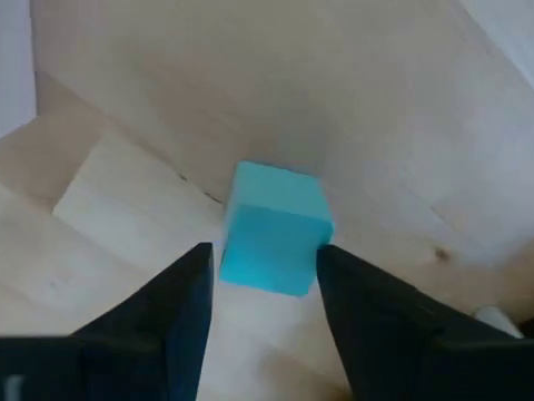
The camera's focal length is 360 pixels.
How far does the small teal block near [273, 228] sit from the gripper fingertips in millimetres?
12
